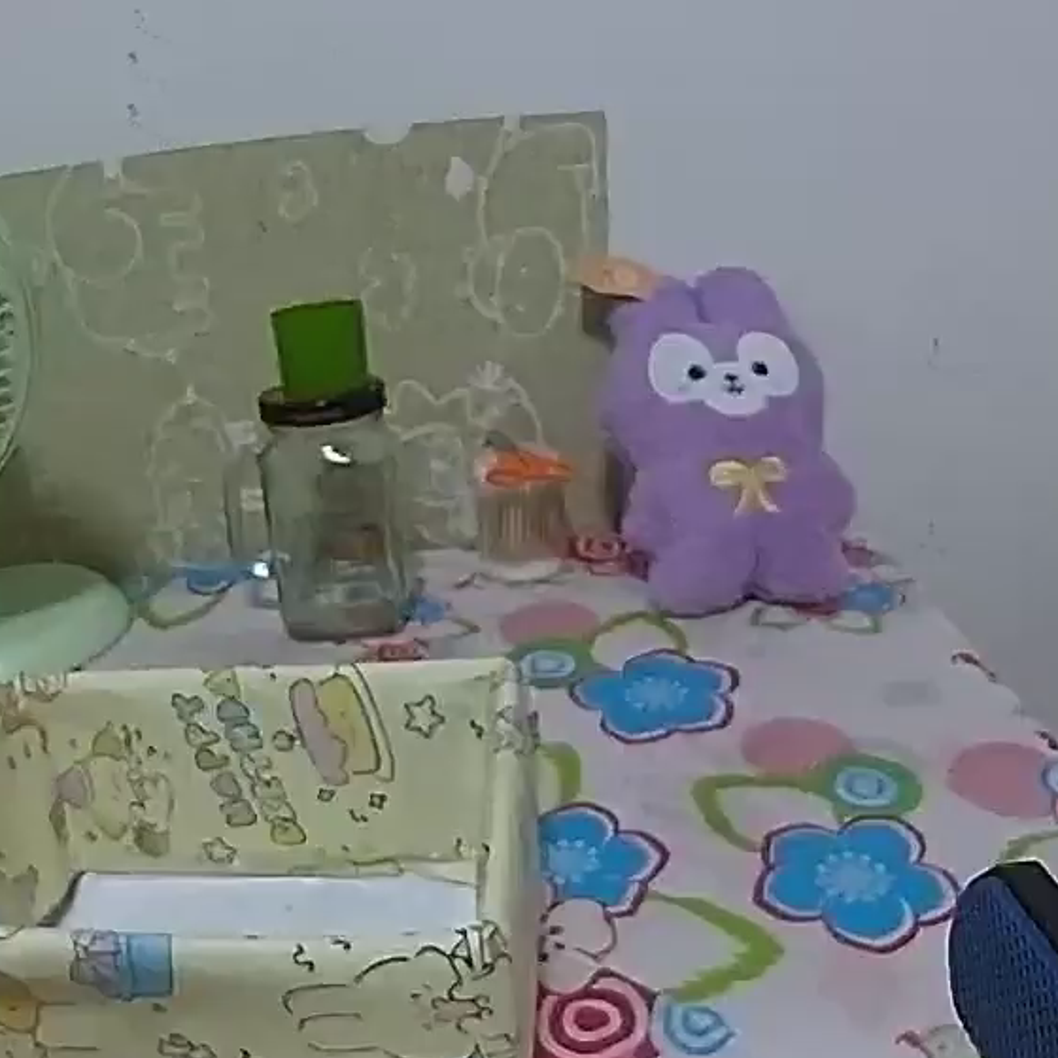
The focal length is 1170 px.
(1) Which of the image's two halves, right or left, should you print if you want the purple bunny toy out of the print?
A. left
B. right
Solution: A
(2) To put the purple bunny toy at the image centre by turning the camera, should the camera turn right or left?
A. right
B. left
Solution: A
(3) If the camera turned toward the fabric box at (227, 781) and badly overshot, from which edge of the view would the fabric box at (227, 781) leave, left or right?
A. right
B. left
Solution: A
